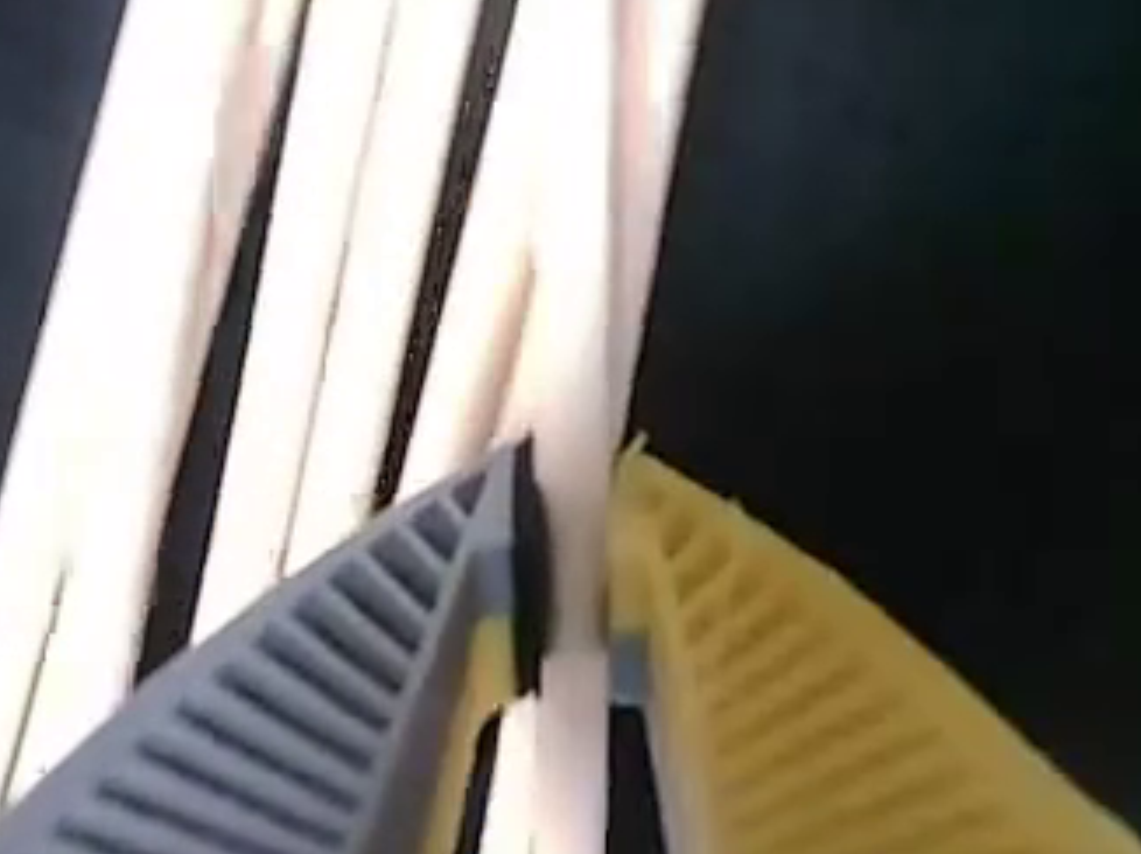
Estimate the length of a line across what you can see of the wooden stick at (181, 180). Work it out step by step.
Actual span ≈ 1.1 cm
Endpoints: (90, 159), (243, 195)
Span in the image = sqrt((243 - 90)^2 + (195 - 159)^2) = 157 px
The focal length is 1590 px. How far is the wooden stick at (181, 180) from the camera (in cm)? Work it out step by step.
Distance from the camera = focal length * actual span / span in the image = 1590 * 1.1 / 157 = 11.1 cm
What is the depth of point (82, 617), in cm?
12.3
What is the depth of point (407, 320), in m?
0.117
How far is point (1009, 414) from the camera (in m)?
0.120
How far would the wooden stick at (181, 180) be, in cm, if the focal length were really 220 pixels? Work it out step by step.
Distance from the camera = focal length * actual span / span in the image = 220 * 1.1 / 157 = 1.5 cm
